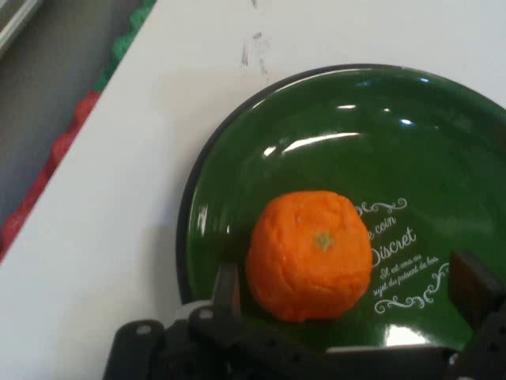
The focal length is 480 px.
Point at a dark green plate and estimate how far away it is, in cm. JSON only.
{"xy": [332, 134], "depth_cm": 29.5}
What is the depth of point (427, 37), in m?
0.34
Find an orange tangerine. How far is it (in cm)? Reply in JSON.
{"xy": [310, 255], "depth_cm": 21.6}
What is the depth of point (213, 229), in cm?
25.3
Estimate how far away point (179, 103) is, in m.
0.30
